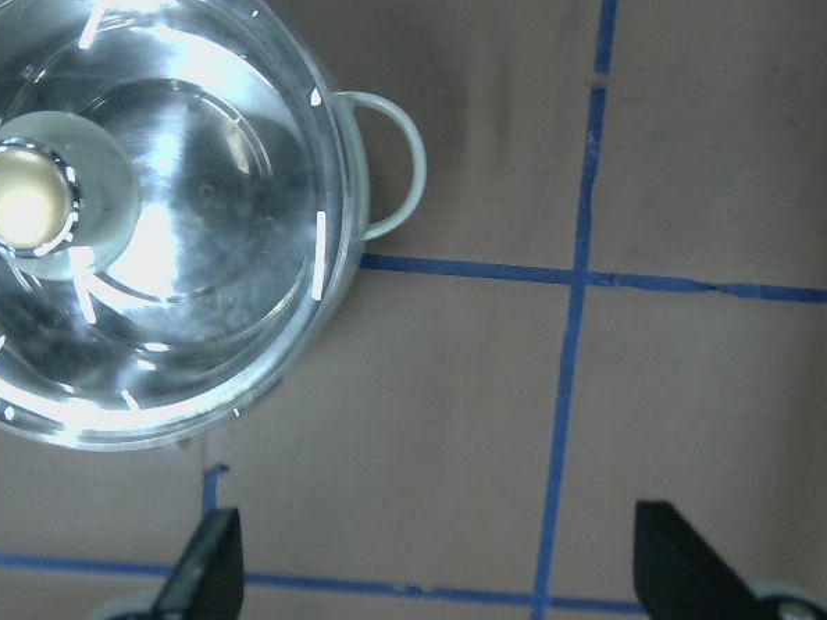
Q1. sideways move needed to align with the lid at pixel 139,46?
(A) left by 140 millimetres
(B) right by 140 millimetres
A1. A

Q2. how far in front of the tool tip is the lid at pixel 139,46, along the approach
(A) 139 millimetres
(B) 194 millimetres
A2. B

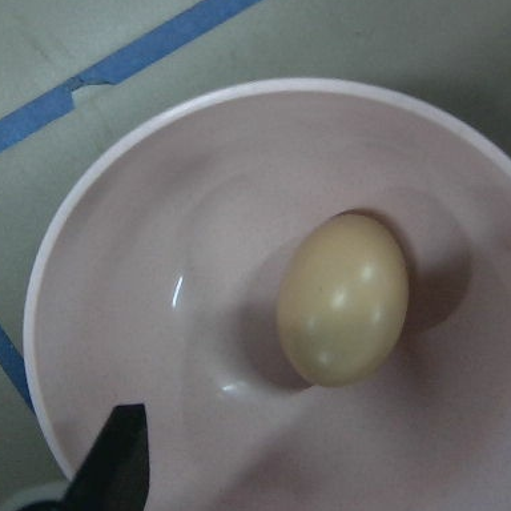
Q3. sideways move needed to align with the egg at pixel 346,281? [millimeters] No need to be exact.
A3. Right by 7 millimetres.

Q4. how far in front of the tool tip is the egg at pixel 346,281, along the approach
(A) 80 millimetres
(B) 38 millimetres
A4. B

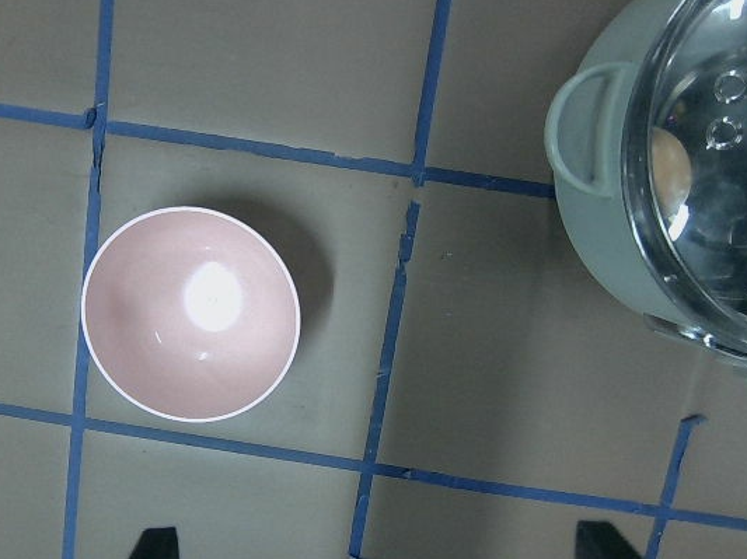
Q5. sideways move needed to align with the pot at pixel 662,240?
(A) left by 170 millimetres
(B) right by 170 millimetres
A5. B

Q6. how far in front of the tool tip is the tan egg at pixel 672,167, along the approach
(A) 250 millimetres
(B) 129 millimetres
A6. A

